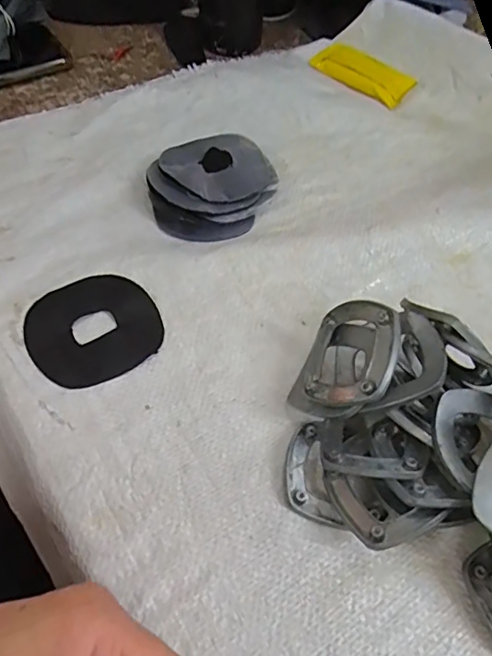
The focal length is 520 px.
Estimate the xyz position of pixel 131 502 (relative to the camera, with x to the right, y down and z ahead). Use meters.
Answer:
(-0.061, 0.093, 0.277)

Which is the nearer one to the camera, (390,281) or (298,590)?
(298,590)

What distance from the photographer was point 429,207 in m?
0.402

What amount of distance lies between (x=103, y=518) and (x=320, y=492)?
0.382 ft

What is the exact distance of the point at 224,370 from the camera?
1.074 ft

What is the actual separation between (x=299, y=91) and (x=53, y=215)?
0.864ft

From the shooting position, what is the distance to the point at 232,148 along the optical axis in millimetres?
416

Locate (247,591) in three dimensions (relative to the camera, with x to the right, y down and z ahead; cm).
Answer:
(0.1, 13.0, 25.7)

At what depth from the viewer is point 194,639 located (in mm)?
244

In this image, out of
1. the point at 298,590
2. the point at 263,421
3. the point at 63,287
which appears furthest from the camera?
the point at 63,287

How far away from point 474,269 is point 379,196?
95 mm

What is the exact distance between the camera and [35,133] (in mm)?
443

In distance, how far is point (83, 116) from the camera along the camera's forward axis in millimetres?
463

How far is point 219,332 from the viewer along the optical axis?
0.343 m

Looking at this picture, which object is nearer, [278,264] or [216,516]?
[216,516]

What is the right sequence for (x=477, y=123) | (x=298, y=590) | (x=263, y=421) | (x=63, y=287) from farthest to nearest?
(x=477, y=123)
(x=63, y=287)
(x=263, y=421)
(x=298, y=590)

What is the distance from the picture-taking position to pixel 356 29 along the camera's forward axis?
0.544 m

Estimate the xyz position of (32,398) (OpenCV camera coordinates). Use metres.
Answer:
(-0.124, 0.041, 0.303)

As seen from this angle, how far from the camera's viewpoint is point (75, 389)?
1.014ft

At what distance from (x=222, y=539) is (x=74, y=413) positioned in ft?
0.363

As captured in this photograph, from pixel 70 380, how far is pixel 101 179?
0.184 metres

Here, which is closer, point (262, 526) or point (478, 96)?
point (262, 526)

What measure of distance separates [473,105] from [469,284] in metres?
0.220
